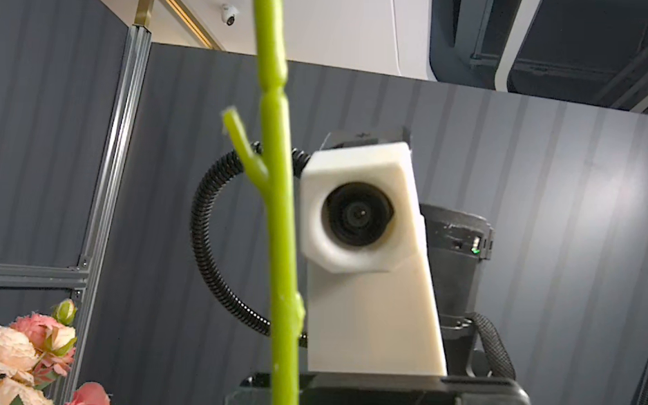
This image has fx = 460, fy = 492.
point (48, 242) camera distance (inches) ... 32
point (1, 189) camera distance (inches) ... 28
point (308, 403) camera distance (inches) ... 6
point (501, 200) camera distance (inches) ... 32
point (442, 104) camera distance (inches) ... 33
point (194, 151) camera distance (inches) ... 36
